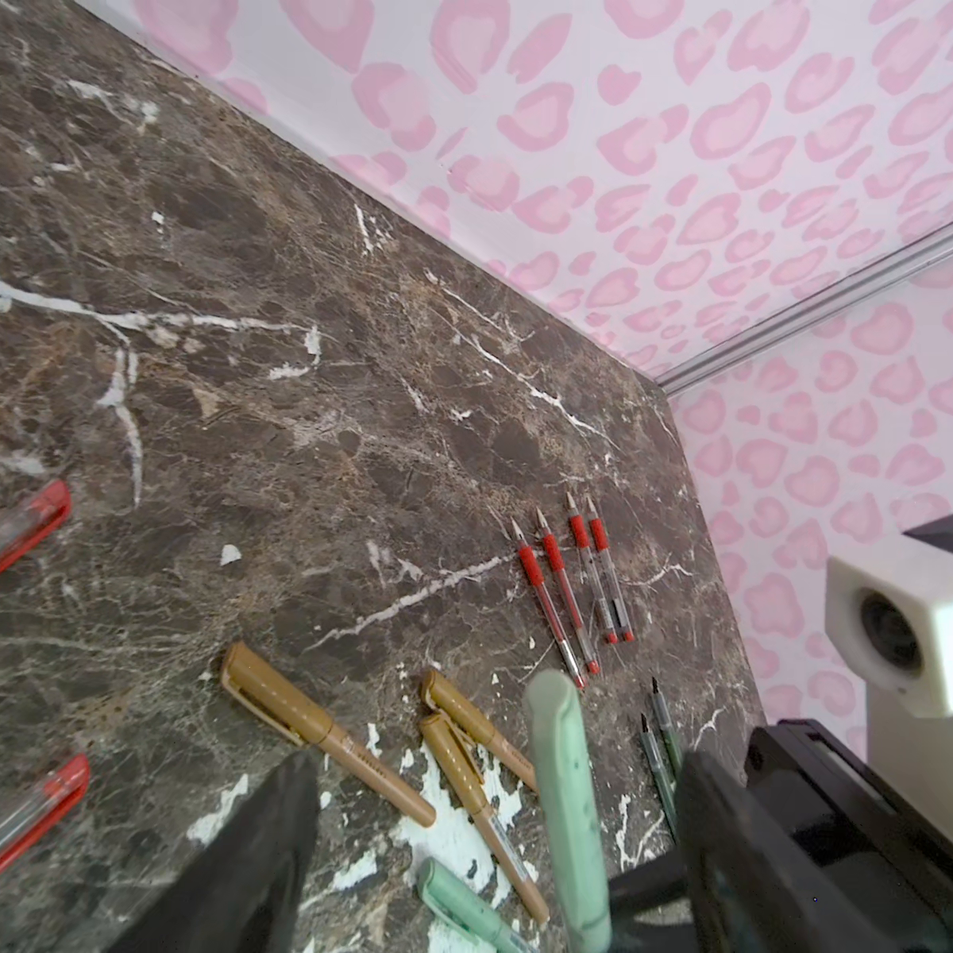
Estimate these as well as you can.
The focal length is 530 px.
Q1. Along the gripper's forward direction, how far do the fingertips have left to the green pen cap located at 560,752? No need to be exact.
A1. ~0.02 metres

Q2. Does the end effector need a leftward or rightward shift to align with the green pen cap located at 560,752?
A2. Right

